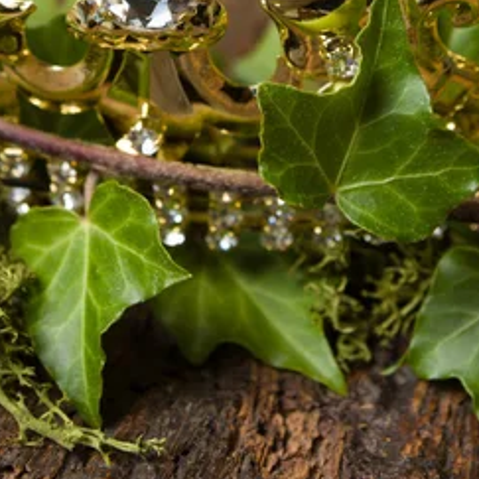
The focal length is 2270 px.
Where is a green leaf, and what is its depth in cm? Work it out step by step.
Location: (369, 140)
Edge pixels: (267, 83), (450, 209)
Size in pixels = sqrt((450 - 267)**2 + (209 - 83)**2) = 222 px
True size ~ 2.3 cm
Depth = focal length * true size / size in pixels = 2270 * 2.3 / 222 = 23.5 cm
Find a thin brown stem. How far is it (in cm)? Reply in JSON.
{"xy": [64, 144], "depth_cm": 25.2}
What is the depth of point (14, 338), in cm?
25.0
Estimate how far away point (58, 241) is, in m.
0.250
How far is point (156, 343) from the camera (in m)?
0.261
